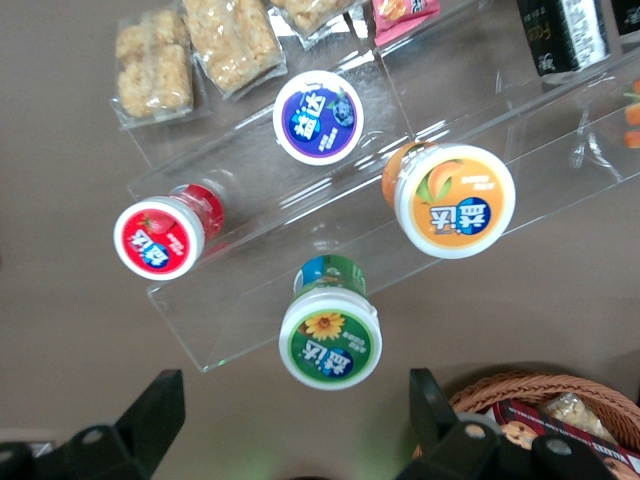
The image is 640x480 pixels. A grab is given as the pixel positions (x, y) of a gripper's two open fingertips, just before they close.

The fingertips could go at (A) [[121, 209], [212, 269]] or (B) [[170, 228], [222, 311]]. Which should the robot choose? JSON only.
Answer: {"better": "A", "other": "finger_hits_object"}

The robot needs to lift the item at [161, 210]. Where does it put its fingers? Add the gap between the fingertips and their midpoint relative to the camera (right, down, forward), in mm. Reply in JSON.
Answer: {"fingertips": [[139, 186], [205, 273]], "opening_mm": 78, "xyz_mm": [-110, -7, 281]}

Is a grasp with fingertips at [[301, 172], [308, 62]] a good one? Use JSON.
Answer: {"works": true}

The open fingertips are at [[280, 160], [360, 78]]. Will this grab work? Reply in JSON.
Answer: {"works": true}

